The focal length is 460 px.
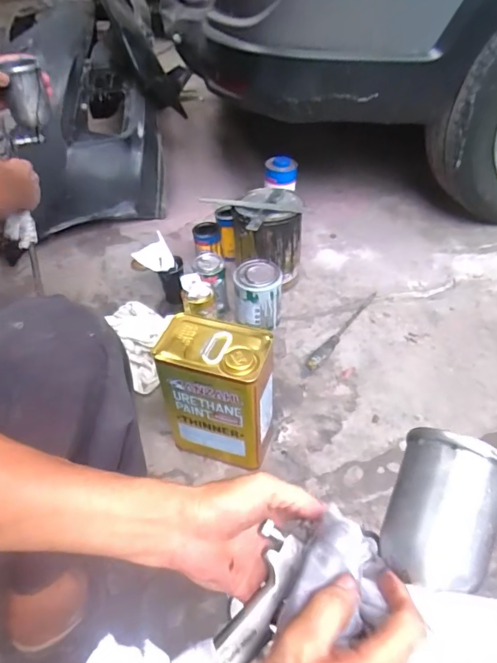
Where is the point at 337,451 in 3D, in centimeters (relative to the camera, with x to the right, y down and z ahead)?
(15.8, 21.4, 81.7)

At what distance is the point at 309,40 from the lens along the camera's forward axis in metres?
0.942

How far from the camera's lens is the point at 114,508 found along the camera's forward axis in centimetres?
33.5

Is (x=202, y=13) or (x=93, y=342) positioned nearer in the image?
(x=93, y=342)

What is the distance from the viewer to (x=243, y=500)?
351 millimetres

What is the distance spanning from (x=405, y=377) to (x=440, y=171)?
0.563 metres

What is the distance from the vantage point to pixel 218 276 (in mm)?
1012

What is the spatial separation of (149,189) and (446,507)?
4.094ft

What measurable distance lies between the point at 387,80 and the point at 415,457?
2.883ft

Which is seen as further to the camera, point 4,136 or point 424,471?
point 4,136

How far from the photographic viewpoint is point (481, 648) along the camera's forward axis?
0.292 m

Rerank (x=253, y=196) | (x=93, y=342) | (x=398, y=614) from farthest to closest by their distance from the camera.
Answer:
(x=253, y=196), (x=93, y=342), (x=398, y=614)

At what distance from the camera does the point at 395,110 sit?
1.047 meters

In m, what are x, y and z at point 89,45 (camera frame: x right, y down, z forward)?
(-0.485, -0.868, 1.375)

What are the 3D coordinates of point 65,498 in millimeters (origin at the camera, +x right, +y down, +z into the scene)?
(-133, 121, 325)

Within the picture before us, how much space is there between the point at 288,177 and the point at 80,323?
91.1 cm

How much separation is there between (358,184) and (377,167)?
7.7cm

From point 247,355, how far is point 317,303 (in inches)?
18.78

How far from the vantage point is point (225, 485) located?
361mm

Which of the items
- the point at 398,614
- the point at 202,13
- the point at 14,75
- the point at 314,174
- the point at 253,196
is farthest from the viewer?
the point at 314,174

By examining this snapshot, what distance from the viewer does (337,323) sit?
104.9 cm

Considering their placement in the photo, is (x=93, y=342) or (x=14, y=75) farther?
(x=14, y=75)

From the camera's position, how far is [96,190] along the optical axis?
1323 mm
